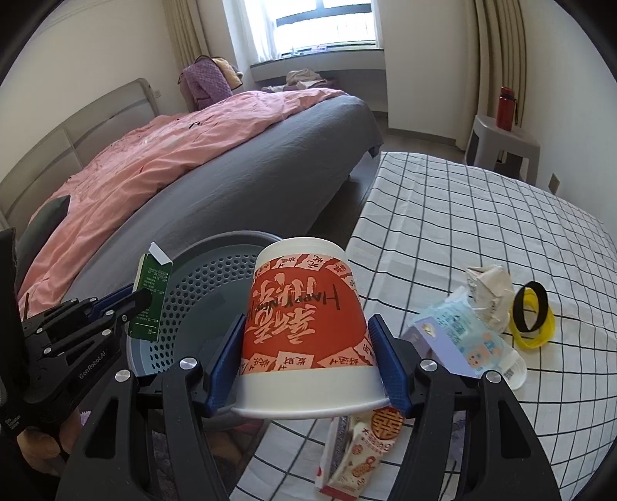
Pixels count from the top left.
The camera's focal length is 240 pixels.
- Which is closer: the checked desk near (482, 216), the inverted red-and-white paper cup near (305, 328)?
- The inverted red-and-white paper cup
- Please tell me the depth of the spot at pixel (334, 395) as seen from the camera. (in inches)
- 2.7 in
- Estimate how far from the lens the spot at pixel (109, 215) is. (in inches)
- 14.6 in
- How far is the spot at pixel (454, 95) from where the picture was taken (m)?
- 1.169 m
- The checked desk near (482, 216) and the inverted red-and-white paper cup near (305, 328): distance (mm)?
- 381 mm
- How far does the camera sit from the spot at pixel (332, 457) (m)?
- 0.137 m
